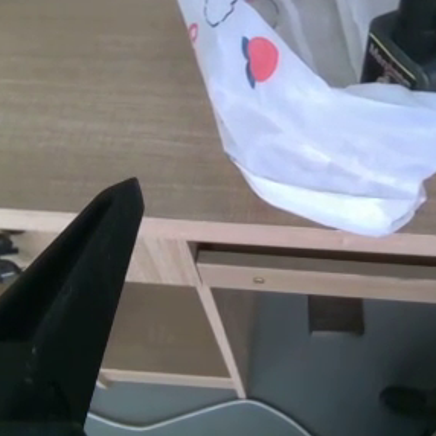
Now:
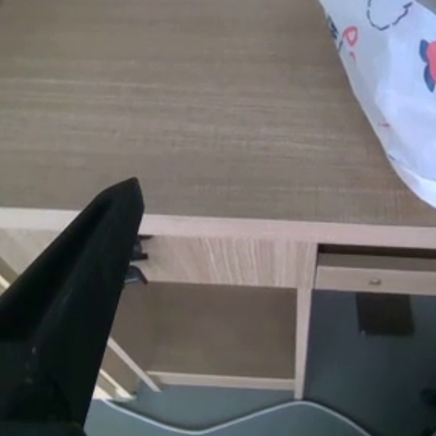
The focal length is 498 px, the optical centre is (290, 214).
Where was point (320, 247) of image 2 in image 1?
[198, 245]
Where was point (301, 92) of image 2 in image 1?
[177, 89]
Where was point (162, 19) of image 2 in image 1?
[55, 15]
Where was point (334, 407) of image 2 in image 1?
[277, 407]
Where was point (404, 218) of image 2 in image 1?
[253, 216]
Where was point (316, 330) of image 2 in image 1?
[265, 329]
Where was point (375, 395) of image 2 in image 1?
[319, 395]
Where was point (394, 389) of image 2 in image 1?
[338, 390]
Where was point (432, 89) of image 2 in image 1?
[253, 86]
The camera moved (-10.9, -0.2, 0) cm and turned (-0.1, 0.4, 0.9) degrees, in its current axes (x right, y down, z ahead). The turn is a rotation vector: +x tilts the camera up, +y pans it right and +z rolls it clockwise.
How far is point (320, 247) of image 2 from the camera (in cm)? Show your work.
In image 1: (198, 245)
Lens distortion: small
With the camera's turn undone = (198, 245) rotated by (0.1, -0.4, -0.9) degrees = (195, 246)
Shift in x = 195 − 320 = -125 px
Pixels from centre = 195 − 290 = -95 px
Depth = (focal length × move right − pixels from centre × move ahead) ÷ shift = (498 × (-10.9) − (-95) × 0) ÷ (-125) = (-5428.2 − 0) ÷ (-125) = -5428.2 ÷ (-125) = 43.4 cm
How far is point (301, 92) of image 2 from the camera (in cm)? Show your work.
In image 1: (177, 89)
Lens distortion: small
With the camera's turn undone = (177, 89) rotated by (0.1, -0.4, -0.9) degrees = (171, 90)
Shift in x = 171 − 301 = -130 px
Pixels from centre = 171 − 290 = -119 px
Depth = (focal length × move right − pixels from centre × move ahead) ÷ shift = (498 × (-10.9) − (-119) × 0) ÷ (-130) = (-5428.2 − 0) ÷ (-130) = -5428.2 ÷ (-130) = 41.8 cm
